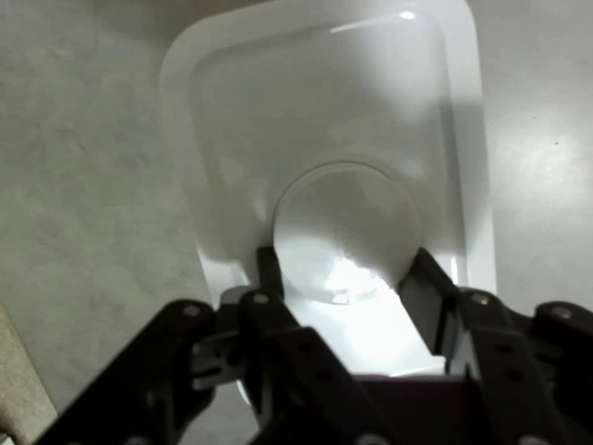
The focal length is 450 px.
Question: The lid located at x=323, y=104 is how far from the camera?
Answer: 15.8 cm

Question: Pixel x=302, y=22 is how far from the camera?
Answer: 15.1 cm

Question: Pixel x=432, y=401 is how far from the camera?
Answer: 9.2 cm

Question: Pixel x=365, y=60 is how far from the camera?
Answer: 15.4 cm

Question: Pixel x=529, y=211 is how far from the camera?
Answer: 38.2 cm

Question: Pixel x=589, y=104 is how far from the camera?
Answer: 34.2 cm

